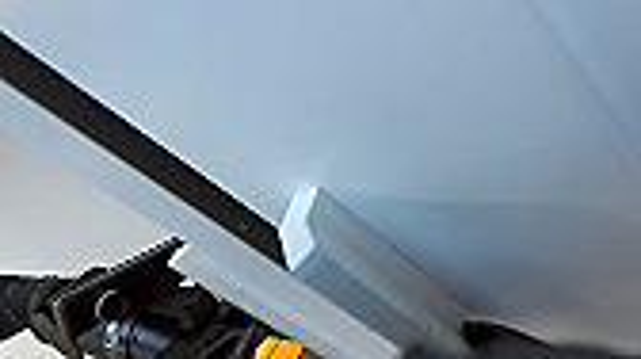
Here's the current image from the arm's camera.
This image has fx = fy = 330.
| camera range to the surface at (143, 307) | 23.9 centimeters. |
